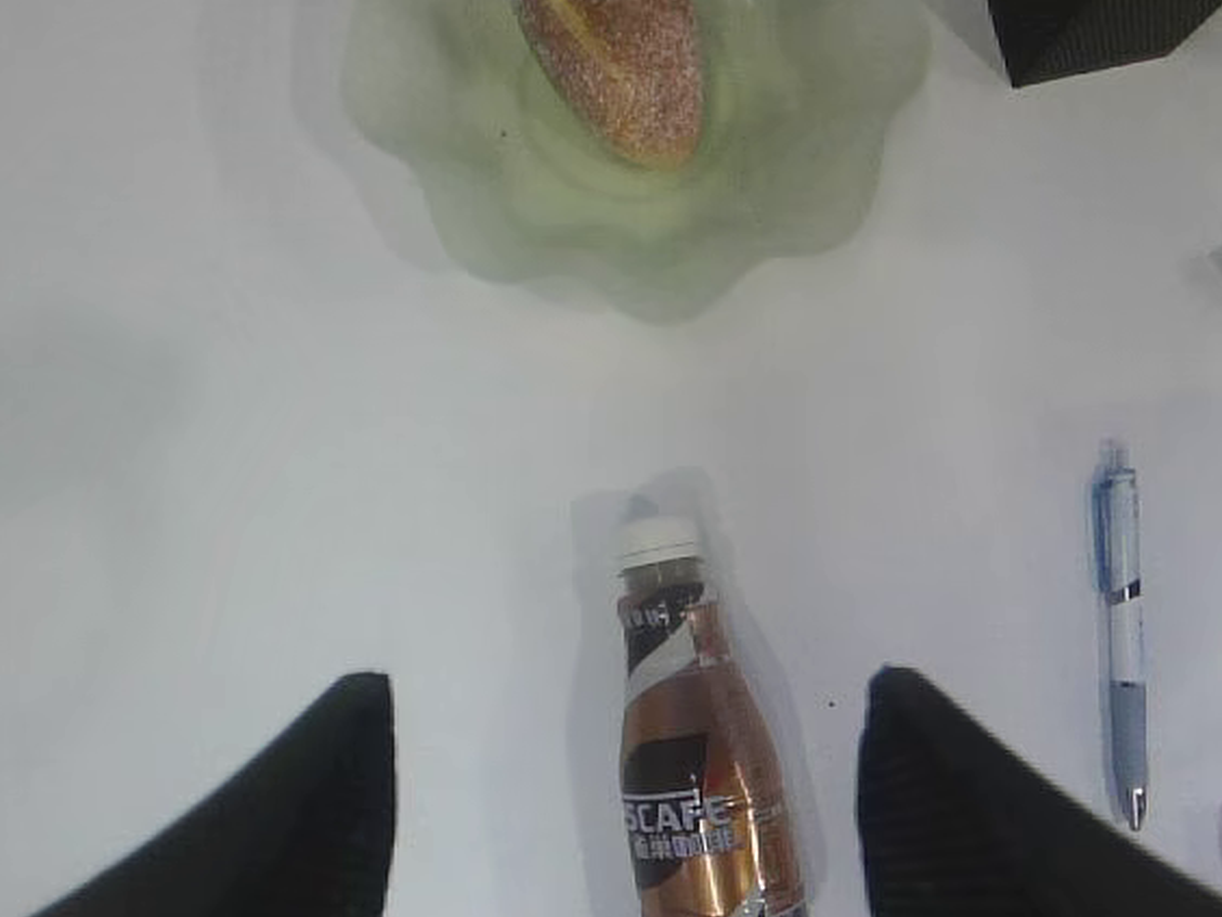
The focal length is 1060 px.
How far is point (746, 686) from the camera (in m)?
0.392
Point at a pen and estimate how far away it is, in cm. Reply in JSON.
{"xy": [1119, 510], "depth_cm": 42.4}
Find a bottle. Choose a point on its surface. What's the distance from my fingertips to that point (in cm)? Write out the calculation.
Where the fingertips would meet: at (626, 746), depth ≈ 12.0 cm
Bottle: at (709, 837), depth ≈ 35.7 cm
Ahead = object depth - fingertip depth = 35.7 - 12.0 = 23.7 cm
Right of the fingertips ≈ 3.2 cm
Down from the fingertips ≈ 9.3 cm
Straight-line distance = √(ahead² + right² + down²) = √(23.7² + 3.2² + 9.3²) = 25.7 cm
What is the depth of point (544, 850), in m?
0.411
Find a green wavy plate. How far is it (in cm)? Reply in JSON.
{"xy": [815, 61], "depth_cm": 44.1}
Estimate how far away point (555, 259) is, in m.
0.442
